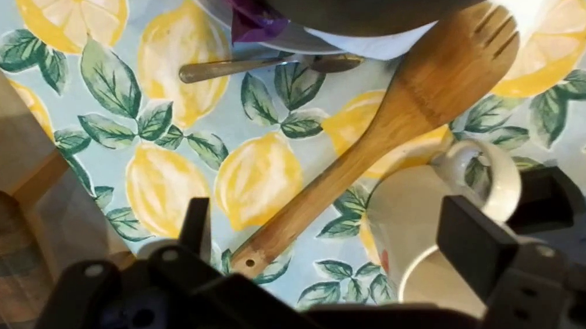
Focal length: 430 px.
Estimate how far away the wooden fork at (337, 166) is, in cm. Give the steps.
True size ~ 26.7 cm
Opposite edges: (232, 257), (512, 15)
Size in pixels = sqrt((512 - 232)**2 + (257 - 15)**2) = 370 px
Depth = focal length * true size / size in pixels = 430 * 26.7 / 370 = 31.0 cm
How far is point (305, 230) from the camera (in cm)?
34.4
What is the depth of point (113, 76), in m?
0.31
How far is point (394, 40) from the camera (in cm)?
24.8
